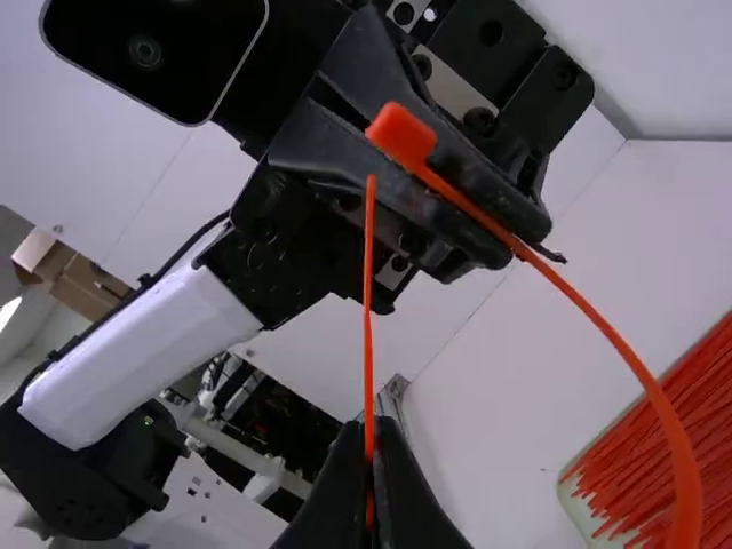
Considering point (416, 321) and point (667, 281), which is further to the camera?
point (416, 321)

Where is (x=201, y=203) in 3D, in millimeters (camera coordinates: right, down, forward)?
(-284, -132, 767)

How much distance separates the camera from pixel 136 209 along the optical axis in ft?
2.494

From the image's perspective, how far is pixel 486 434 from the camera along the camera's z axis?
65.0cm

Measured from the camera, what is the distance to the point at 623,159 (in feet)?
2.581

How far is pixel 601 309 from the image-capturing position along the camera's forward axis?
2.027ft

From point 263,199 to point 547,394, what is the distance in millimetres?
572

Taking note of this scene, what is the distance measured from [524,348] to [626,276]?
0.179 metres

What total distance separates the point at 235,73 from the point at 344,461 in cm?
10.6

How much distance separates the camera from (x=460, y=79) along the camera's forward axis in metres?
0.119

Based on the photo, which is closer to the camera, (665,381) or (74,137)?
(665,381)

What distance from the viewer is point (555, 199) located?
2.733ft

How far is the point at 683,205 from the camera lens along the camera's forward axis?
2.011ft

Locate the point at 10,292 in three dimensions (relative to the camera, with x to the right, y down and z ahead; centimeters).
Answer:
(-325.7, 11.3, 405.3)

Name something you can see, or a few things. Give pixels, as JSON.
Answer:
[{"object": "wide curve", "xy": [641, 366]}]

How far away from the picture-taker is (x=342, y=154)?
9.2cm

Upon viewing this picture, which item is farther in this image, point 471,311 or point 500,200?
point 471,311

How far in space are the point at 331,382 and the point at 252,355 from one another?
0.165 meters
